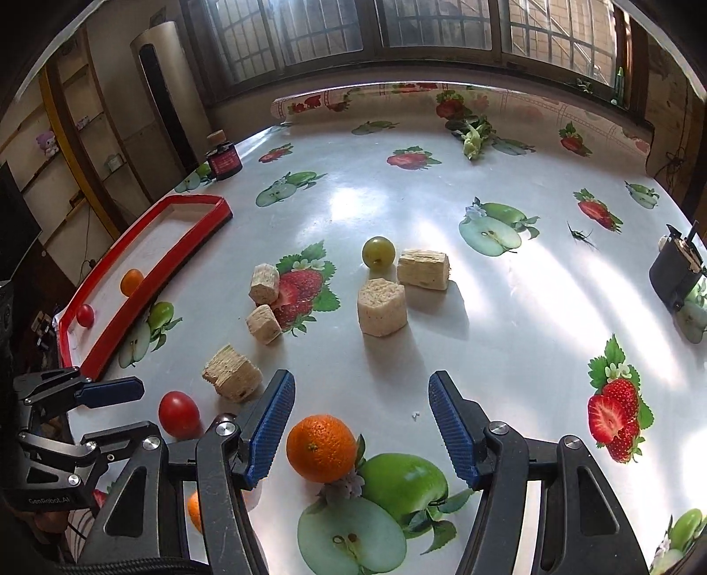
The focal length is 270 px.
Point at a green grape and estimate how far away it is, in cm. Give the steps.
Pixel: (379, 251)
Endpoints: (378, 235), (378, 272)
Span in the image = 272 - 235 = 37 px
Actual span ≈ 2.8 cm
Distance = focal length × actual span / span in the image = 270 × 2.8 / 37 = 20.4 cm
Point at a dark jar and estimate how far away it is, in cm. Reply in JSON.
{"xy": [224, 159], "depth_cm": 39.6}
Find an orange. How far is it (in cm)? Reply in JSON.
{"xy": [321, 448], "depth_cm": 11.3}
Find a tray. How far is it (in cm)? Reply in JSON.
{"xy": [152, 283], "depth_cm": 23.2}
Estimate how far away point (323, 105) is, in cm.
46.8
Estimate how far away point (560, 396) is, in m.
0.131
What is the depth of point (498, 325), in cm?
17.0
